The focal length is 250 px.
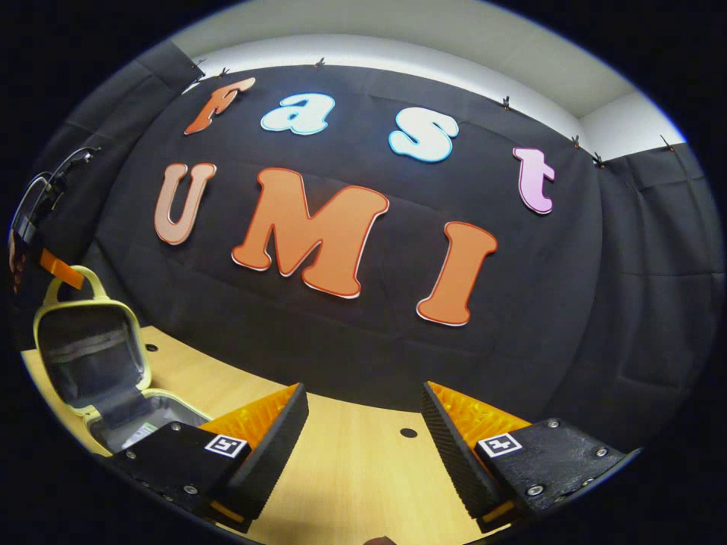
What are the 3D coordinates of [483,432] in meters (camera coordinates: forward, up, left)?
(0.073, -0.076, -0.051)

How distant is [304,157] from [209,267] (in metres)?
0.426

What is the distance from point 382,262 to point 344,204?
0.180 meters

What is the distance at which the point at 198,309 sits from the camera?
0.602 m

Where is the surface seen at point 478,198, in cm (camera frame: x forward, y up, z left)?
(57.1, 22.3, -30.3)

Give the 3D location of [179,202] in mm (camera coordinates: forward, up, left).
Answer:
(555, 245, 555)

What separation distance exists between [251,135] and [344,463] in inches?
38.97

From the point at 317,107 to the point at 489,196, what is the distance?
575 mm

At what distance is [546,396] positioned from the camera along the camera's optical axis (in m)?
0.616

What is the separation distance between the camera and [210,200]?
565mm

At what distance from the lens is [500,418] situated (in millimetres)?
80

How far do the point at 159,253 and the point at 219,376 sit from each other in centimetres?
47.5

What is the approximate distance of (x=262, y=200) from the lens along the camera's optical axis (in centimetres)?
56.5

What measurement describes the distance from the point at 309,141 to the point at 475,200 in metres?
0.477

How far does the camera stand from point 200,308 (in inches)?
23.70

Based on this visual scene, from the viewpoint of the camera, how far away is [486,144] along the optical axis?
56.2cm

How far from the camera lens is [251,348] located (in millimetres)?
622

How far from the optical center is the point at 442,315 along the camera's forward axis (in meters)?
0.593
